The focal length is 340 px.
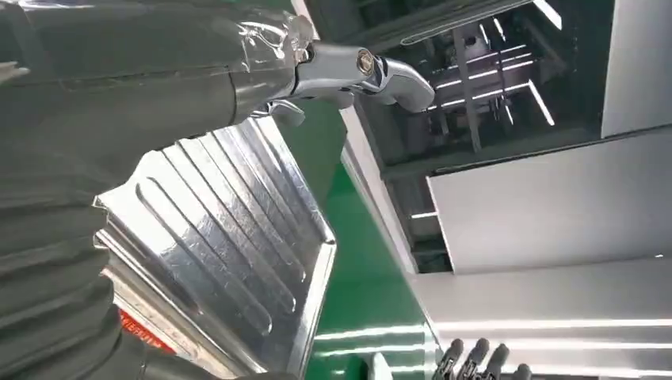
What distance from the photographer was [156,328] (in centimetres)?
22.7

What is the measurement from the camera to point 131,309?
0.21 meters
